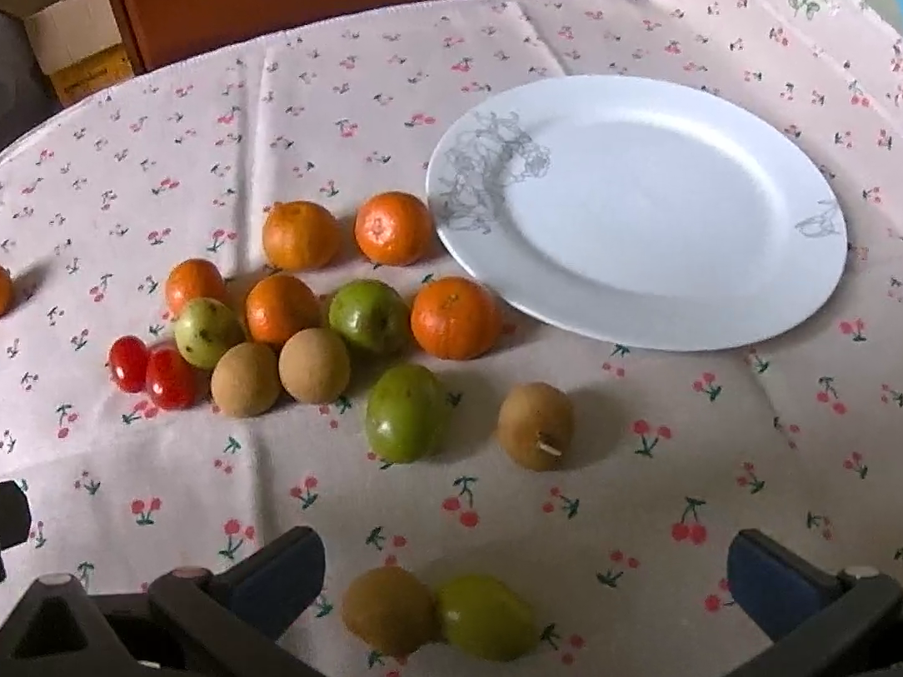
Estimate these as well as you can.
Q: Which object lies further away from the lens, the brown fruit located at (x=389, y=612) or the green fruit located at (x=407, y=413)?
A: the green fruit
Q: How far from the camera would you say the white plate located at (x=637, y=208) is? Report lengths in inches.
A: approximately 11.4 in
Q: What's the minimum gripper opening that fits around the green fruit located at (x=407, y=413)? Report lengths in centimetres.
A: approximately 2.9 cm
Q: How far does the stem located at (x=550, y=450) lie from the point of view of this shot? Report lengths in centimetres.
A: approximately 19.7 cm
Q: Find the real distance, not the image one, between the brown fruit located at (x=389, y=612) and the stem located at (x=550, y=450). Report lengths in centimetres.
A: approximately 7.1 cm
